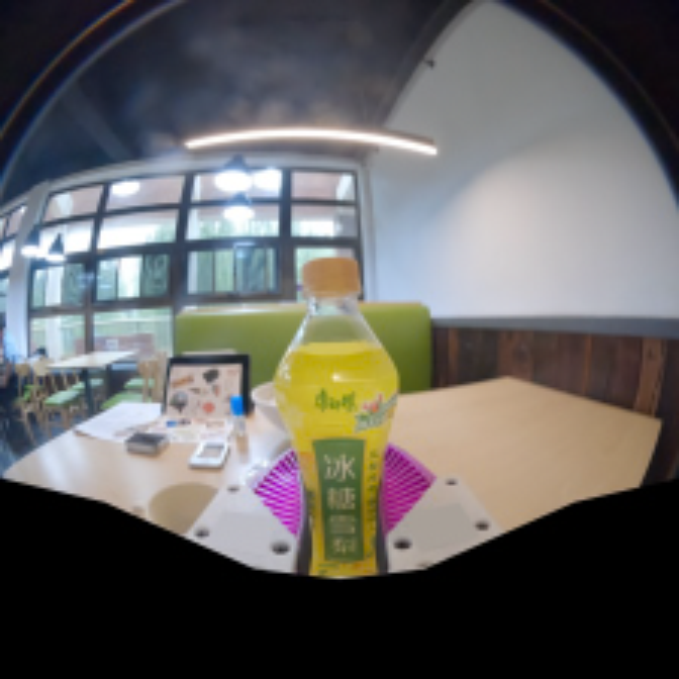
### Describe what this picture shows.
A bottle of yellow drink stands in front of the gripper at a light wooden table, with a green padded seat and large windows behind it.

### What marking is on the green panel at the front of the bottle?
It has large pale Chinese characters running from top to bottom.

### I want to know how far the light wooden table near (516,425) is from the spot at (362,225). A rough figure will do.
10 ft

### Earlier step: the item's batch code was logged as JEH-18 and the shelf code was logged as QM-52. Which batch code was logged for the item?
JEH-18

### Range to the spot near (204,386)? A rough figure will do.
2 ft

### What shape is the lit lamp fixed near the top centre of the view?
A long, thin bar

